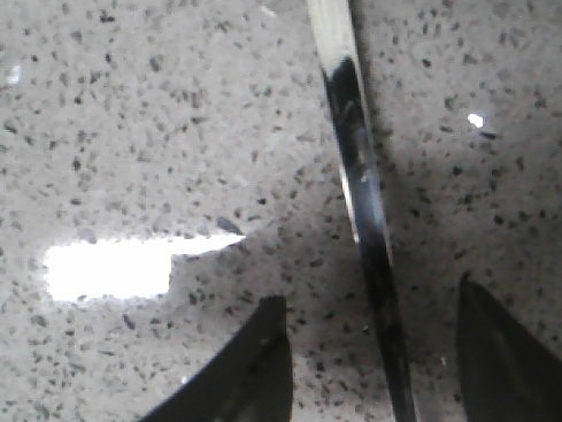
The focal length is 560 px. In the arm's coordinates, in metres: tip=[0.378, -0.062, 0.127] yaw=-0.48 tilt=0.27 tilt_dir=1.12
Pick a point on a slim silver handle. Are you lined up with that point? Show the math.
Slim silver handle: pixel (358, 204)
Spot straight below the gripper: (378, 309)
Gap right in the image ≈ -0.004 m
Gap up in the image ≈ 0.025 m
Image right, in the arm's axes = (cos(yaw), sin(yaw)) = (cos(-0.48), sin(-0.48)) = (0.887, -0.462)
Image up, in the arm's axes = (-sin(yaw), cos(yaw)) = (0.462, 0.887)
Move = gap right × image right + gap up × image up = -0.004 × (0.887, -0.462) + 0.025 × (0.462, 0.887) = (0.008, 0.024) m
New position = tip + move = (0.378, -0.062) + (0.008, 0.024) = (0.386, -0.038) m
Length of the move = √(0.008² + 0.024²) = 0.025 m
Lined up (within 0.02 m)? 0.025 ≥ 0.02, so no
